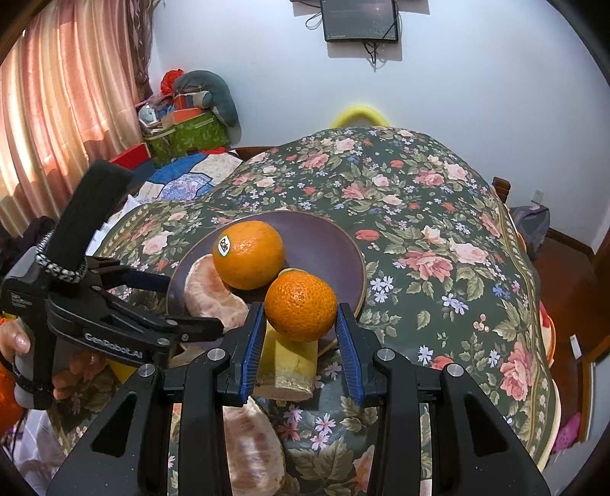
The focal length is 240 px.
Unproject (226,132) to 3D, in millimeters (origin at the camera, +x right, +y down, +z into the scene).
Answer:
(-547, -921, 1575)

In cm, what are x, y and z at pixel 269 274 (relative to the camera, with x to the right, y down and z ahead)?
(-2.4, 1.8, 19.9)

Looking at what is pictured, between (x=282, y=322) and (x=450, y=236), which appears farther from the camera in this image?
(x=450, y=236)

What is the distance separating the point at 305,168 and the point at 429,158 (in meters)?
0.28

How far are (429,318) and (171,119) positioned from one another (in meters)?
1.65

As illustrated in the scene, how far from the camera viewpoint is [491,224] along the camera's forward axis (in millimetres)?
304

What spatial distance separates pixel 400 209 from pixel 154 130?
170.1 centimetres

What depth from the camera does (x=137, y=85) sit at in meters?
1.21

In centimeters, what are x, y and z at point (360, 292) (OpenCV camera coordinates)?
(5.1, 3.3, 18.7)

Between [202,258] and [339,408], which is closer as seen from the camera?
[339,408]

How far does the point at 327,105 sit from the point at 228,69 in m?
0.76

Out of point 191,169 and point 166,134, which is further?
point 166,134

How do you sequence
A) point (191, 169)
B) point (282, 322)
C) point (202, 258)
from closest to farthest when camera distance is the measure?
1. point (282, 322)
2. point (202, 258)
3. point (191, 169)

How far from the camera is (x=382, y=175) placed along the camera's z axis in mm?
428

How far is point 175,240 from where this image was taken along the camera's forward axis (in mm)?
294

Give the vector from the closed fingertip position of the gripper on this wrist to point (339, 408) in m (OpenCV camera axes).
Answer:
(0.026, 0.067, 0.002)

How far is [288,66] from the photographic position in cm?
110.1

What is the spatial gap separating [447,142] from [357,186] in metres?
1.08

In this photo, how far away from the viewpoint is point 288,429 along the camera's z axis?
125 millimetres

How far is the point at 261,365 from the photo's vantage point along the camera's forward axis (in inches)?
4.58

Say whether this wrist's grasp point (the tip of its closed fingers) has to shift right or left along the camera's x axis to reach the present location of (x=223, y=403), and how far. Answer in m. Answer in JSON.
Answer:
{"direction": "left", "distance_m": 0.025}

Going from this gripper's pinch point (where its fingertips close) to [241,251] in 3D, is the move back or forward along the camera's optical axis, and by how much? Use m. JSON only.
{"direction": "forward", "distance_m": 0.059}

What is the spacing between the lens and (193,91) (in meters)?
1.24

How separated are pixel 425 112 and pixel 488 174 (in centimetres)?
53.5

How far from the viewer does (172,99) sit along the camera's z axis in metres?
1.29

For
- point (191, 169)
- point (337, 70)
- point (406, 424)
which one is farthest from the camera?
point (337, 70)

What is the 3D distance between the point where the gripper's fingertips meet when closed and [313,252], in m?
0.12
